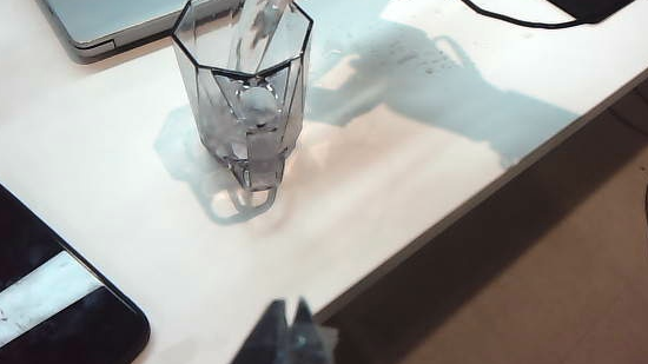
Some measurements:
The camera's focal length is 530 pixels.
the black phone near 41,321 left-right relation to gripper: left
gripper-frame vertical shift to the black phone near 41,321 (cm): 15.4 down
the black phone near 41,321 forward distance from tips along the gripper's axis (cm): 12.5
